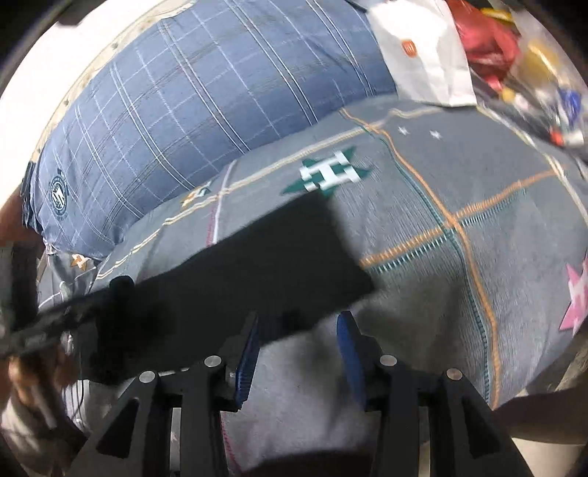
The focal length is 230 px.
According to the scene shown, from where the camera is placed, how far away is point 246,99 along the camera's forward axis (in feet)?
1.16

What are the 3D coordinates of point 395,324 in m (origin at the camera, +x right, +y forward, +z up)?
(0.069, 0.140, -0.045)

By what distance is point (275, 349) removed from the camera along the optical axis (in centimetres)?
16.4

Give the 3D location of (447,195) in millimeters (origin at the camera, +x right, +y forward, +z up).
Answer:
(138, 166, 58)

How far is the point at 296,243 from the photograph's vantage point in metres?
0.20

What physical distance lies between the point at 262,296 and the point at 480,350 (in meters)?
0.18

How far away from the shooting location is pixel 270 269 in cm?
20.0

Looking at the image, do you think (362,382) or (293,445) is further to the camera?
(293,445)

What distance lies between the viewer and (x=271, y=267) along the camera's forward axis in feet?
0.66

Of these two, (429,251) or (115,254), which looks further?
(115,254)

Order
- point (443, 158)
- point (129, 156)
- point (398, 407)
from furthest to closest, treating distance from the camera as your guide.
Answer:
point (129, 156)
point (443, 158)
point (398, 407)

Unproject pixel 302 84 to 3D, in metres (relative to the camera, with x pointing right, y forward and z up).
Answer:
(0.014, 0.344, 0.341)

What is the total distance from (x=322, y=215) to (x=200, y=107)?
1.216 ft

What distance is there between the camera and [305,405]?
5.45 inches

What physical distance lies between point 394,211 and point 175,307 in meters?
0.23

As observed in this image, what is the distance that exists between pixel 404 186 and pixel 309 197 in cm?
9.7

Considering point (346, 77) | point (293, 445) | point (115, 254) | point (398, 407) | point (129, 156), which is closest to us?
point (398, 407)

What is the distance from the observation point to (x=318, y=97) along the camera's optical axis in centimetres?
36.3

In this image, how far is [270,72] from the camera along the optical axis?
324 mm

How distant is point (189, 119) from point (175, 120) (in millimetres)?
34

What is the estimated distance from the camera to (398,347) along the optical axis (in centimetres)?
13.3

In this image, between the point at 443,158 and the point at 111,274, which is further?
the point at 111,274

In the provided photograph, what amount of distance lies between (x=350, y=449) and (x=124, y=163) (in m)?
0.63
